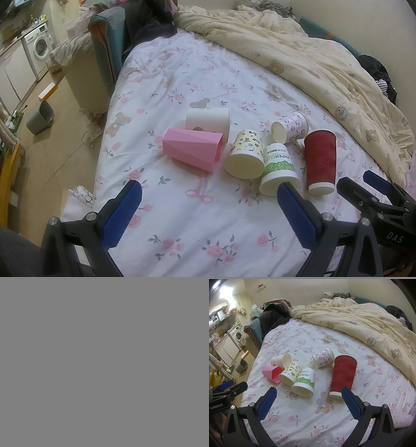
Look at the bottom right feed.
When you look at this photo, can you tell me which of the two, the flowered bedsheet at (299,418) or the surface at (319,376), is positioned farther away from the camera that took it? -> the surface at (319,376)
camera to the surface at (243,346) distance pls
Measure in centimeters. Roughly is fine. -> about 81 cm
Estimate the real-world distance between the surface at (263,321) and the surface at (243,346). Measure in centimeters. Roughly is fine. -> about 57 cm
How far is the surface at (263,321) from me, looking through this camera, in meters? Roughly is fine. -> about 0.58 m
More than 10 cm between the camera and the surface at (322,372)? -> yes
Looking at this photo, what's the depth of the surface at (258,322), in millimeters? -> about 510 mm
